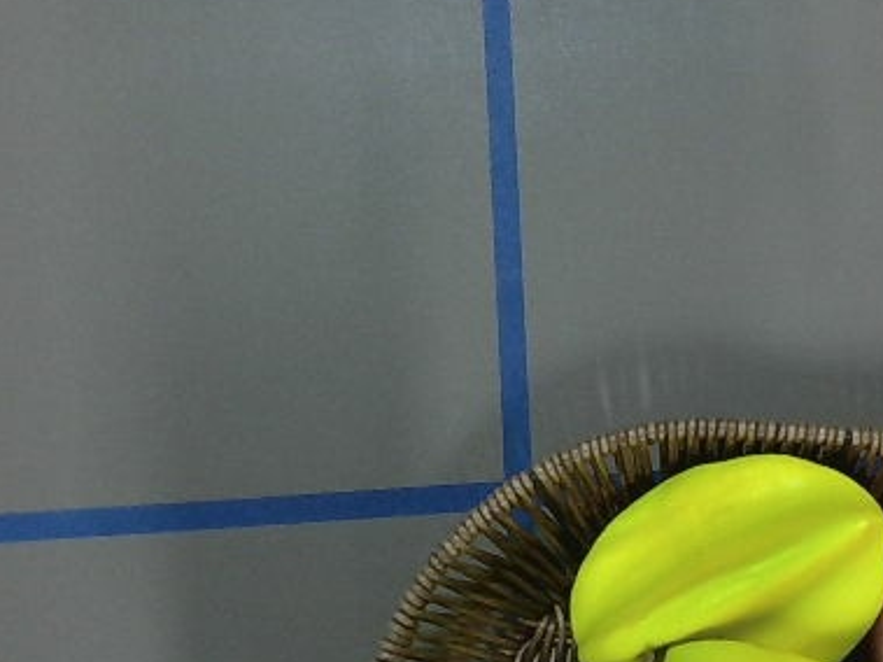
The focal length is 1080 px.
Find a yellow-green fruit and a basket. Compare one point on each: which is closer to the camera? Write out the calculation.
Yellow-green fruit: pixel (730, 558), depth ~ 31.3 cm
Basket: pixel (457, 609), depth ~ 34.9 cm
Depths: 31.3 < 34.9
Answer: yellow-green fruit
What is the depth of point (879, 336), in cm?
39.4
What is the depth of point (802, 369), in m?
0.392
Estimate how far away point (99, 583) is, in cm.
37.8
